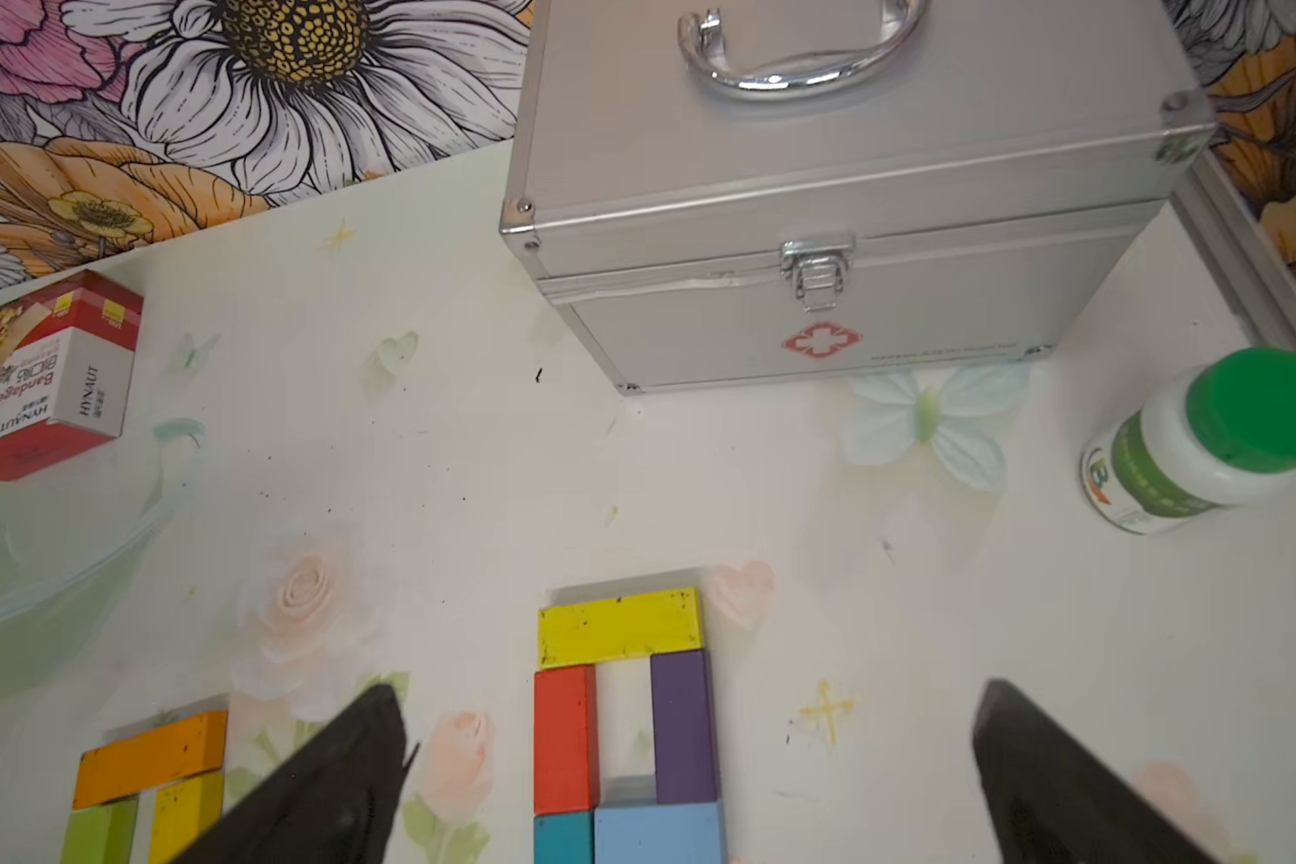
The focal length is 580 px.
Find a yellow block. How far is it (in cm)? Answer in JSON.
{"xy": [617, 625], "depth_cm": 31.4}
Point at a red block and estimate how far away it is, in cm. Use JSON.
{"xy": [564, 737], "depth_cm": 29.8}
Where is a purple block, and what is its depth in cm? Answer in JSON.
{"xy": [684, 728], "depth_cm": 28.9}
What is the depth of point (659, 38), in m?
0.264
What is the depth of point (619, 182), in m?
0.243
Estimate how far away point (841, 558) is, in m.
0.318
